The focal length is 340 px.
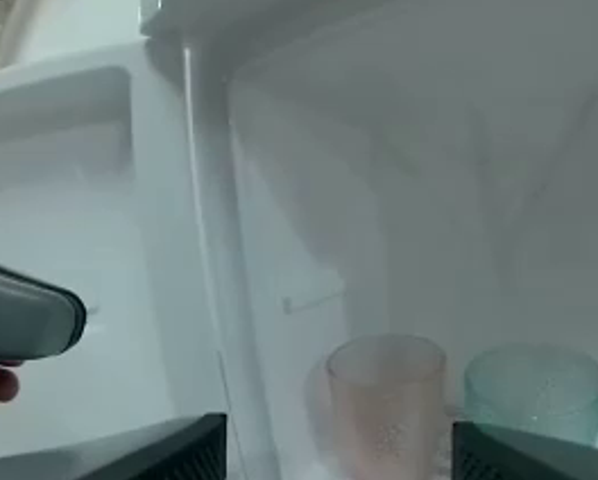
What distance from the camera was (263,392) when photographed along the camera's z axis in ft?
0.69

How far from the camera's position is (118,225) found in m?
0.23

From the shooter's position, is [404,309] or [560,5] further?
[404,309]

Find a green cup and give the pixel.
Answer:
(537, 392)

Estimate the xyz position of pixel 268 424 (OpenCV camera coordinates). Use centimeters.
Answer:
(-2.3, 12.5, 21.4)

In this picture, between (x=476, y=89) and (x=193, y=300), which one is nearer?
(x=193, y=300)

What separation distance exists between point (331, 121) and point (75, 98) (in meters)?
0.19

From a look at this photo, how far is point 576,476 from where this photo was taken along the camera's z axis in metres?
0.04

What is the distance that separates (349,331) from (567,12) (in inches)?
12.34

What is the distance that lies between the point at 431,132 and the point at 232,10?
19.3cm

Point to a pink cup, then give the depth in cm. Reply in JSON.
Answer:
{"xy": [386, 410], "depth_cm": 18.4}

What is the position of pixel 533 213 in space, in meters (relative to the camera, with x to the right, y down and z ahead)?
(0.187, -0.023, 0.235)

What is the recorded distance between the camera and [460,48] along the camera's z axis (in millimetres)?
250

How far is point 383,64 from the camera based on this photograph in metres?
0.29

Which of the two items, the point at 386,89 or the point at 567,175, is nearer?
the point at 567,175

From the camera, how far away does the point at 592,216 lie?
20.5cm

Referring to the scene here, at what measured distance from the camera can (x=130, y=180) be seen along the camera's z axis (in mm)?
228

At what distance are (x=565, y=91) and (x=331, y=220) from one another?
0.700 ft

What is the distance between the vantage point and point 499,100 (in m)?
0.24
